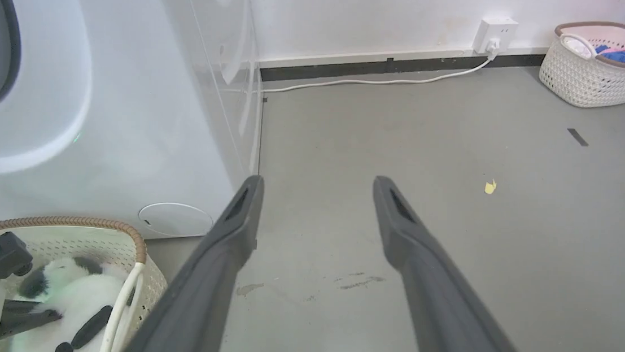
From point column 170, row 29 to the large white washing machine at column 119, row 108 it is 10.8 centimetres.
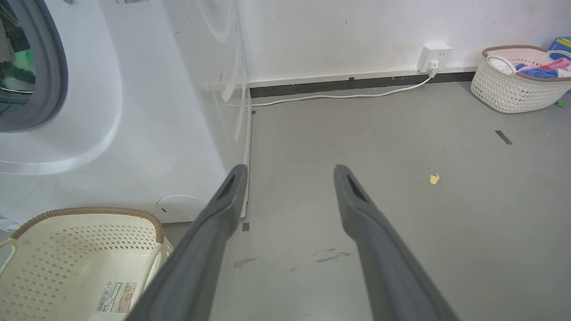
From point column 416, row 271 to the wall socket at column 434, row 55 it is 95.1 centimetres.
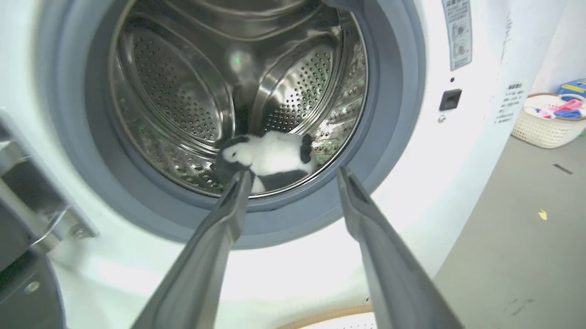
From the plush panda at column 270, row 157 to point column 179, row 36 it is 32.2 centimetres.
